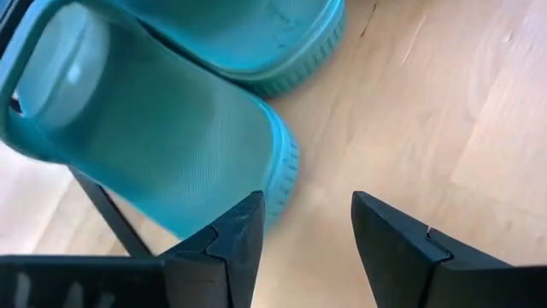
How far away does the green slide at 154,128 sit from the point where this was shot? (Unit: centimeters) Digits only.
16.7
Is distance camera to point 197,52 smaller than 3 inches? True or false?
false
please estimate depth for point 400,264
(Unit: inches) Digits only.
2.4
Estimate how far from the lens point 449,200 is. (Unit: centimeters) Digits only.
11.6
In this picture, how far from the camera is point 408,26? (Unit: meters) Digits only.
0.143
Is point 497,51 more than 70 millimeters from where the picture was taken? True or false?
true
